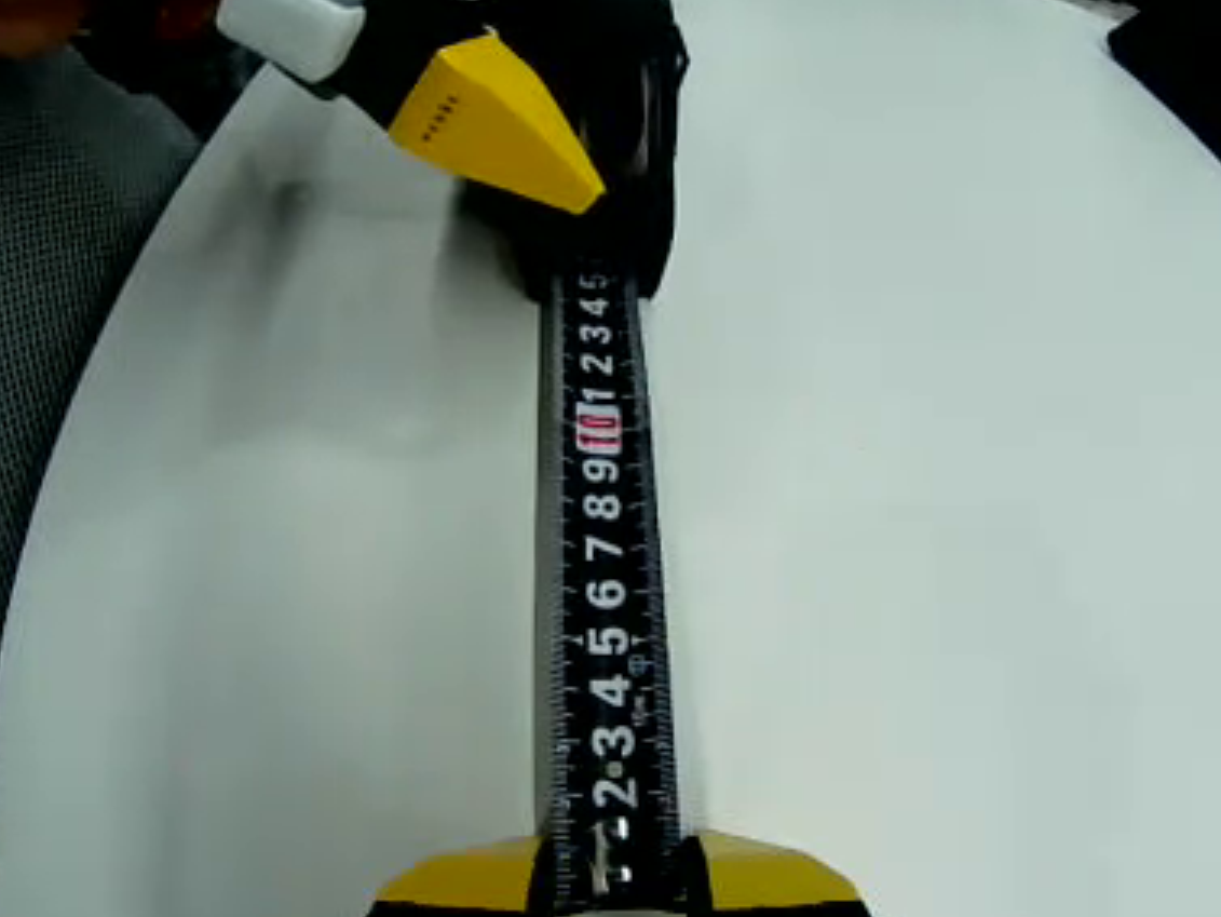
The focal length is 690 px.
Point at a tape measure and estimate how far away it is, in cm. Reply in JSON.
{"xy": [610, 759], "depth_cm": 11.9}
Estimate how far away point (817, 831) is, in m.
0.124
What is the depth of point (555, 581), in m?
0.135
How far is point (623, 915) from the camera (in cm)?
11.8
